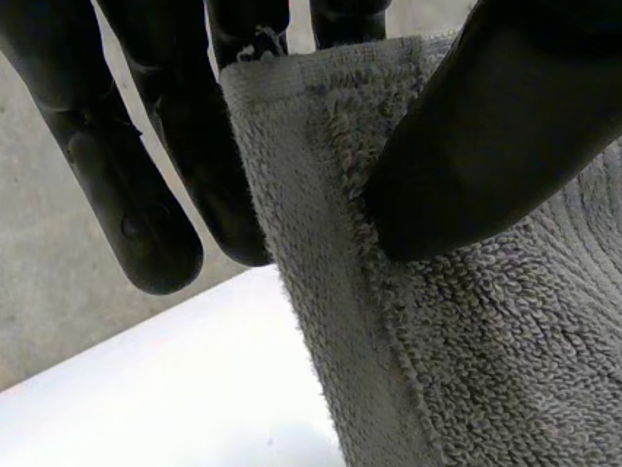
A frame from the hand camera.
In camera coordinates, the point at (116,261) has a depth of 21 inches.
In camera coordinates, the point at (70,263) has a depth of 21 inches.
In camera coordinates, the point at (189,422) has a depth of 13 inches.
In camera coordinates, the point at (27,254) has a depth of 20 inches.
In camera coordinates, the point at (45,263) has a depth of 20 inches.
